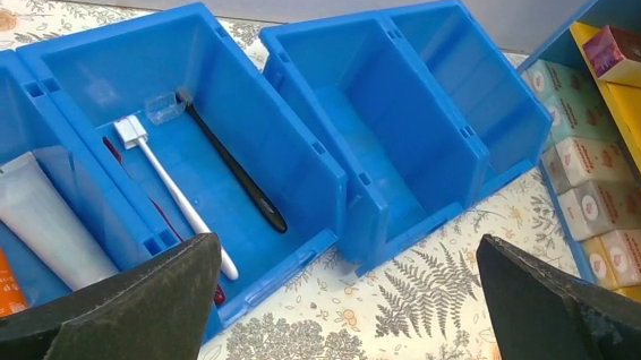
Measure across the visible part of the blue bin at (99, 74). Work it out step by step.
Actual size: about 24.4 cm
Edges: (121, 23), (290, 276)
Apparent size = sqrt((290 - 121)^2 + (276 - 23)^2) = 304 px
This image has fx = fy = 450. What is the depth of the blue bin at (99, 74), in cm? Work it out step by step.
Distance = focal length * actual size / apparent size = 450 * 24.4 / 304 = 36.1 cm
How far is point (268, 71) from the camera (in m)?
0.415
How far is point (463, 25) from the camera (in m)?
0.579
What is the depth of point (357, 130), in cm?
54.7
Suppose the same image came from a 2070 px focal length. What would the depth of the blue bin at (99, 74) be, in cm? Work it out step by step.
Distance = focal length * actual size / apparent size = 2070 * 24.4 / 304 = 166.1 cm
